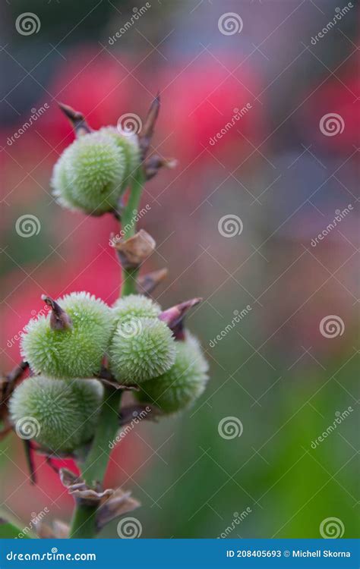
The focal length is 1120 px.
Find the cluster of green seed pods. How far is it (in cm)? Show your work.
Location: (86, 357)
Opposite edges: (14, 391), (195, 339)
Apparent size = √((195 - 14)² + (391 - 339)²) = 188 px
Actual size ≈ 5.2 cm
Distance = focal length × actual size / apparent size = 1120 × 5.2 / 188 = 31.0 cm
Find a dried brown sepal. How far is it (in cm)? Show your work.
Location: (149, 126)
Opposite edges: (141, 158), (158, 92)
Apparent size = √((158 - 141)² + (158 - 92)²) = 68 px
Actual size ≈ 2.0 cm
Distance = focal length × actual size / apparent size = 1120 × 2.0 / 68 = 32.9 cm
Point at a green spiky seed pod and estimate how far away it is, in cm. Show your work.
Location: (56, 412)
Opposite edges: (10, 411), (98, 411)
Apparent size = 98 - 10 = 88 px
Actual size ≈ 2.5 cm
Distance = focal length × actual size / apparent size = 1120 × 2.5 / 88 = 31.8 cm
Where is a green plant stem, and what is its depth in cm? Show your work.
Location: (112, 396)
Opposite edges: (84, 535), (142, 168)
Apparent size = √((142 - 84)² + (535 - 168)²) = 372 px
Actual size ≈ 10.5 cm
Distance = focal length × actual size / apparent size = 1120 × 10.5 / 372 = 31.6 cm
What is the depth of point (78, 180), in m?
0.327
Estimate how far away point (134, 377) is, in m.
0.304
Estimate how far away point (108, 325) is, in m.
0.307
